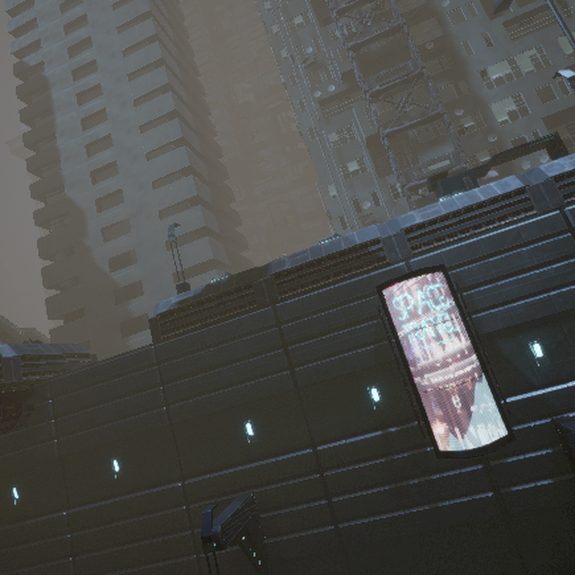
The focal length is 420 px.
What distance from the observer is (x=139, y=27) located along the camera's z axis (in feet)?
132

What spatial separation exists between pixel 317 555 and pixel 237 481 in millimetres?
4090

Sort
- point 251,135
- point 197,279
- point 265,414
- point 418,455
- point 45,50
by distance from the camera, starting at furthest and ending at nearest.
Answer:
1. point 251,135
2. point 45,50
3. point 197,279
4. point 265,414
5. point 418,455

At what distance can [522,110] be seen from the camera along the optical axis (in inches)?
1214

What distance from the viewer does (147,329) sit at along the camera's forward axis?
3599 centimetres

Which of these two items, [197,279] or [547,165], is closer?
[547,165]

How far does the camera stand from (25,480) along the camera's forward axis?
2075 centimetres

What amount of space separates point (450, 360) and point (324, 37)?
30.7 metres

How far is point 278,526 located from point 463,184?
16.9m

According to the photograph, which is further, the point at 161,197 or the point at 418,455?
the point at 161,197

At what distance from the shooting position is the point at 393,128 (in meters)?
30.2

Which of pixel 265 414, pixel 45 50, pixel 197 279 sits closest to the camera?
pixel 265 414

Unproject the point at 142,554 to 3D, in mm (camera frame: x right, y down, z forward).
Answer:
(-6226, 11282, 18675)

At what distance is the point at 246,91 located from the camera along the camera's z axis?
7201 centimetres

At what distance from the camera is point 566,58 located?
99.6ft

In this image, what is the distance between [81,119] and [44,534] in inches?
1422

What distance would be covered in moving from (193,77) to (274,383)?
141 ft

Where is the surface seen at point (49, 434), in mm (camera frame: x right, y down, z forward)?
(-11459, 6976, 20499)

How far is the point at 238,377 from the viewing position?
1858cm

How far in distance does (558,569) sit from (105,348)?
33.0m

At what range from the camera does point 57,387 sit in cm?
2072

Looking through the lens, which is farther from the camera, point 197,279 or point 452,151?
point 197,279

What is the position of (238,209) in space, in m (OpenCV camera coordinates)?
(-8.00, -12.79, 67.45)
